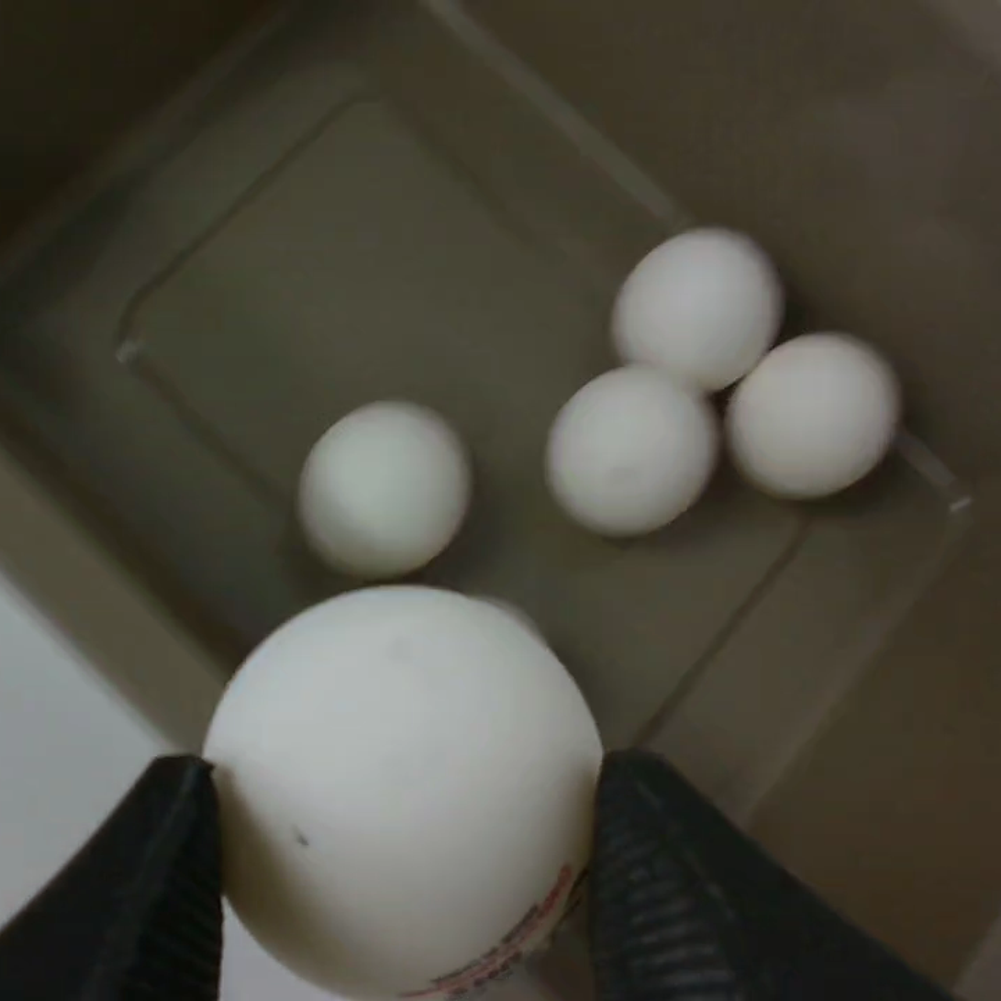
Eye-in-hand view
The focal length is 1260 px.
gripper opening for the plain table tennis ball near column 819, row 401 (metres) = 0.044
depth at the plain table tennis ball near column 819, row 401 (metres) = 0.311
